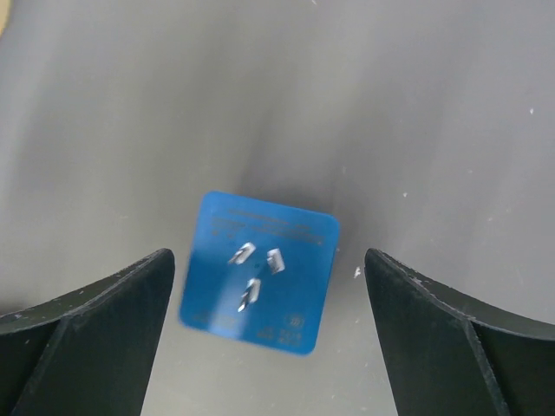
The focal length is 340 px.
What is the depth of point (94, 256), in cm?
20.8
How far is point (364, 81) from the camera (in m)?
0.19
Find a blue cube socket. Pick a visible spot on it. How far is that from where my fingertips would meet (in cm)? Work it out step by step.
Where the fingertips would meet: at (268, 257), depth ≈ 14.9 cm
Blue cube socket: at (282, 321), depth ≈ 13.7 cm
Forward = object depth - fingertip depth = 13.7 - 14.9 = -1.2 cm
Right of the fingertips ≈ 0.6 cm
Down from the fingertips ≈ 2.4 cm
Straight-line distance = √(forward² + right² + down²) = √((-1.2)² + 0.6² + 2.4²) = 2.7 cm
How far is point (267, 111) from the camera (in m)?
0.20
